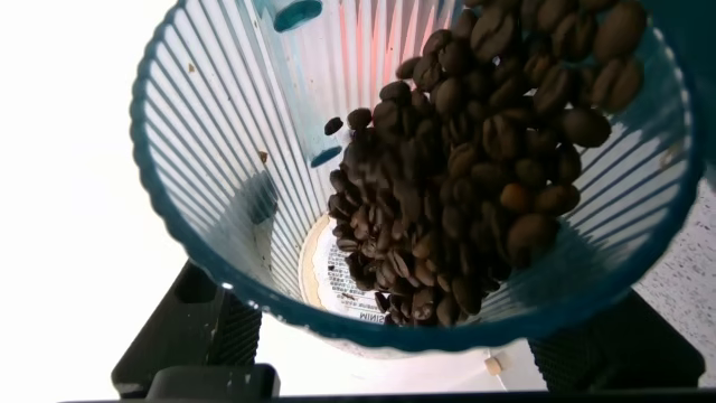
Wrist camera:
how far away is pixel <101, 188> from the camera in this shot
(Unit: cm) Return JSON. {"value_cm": 39.5}
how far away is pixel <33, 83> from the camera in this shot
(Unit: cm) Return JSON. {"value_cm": 34.9}
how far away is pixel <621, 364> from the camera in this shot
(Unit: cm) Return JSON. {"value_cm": 6.8}
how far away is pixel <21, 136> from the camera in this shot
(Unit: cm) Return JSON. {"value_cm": 36.5}
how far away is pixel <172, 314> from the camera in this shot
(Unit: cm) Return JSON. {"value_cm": 7.8}
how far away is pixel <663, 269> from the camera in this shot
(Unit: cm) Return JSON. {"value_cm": 23.0}
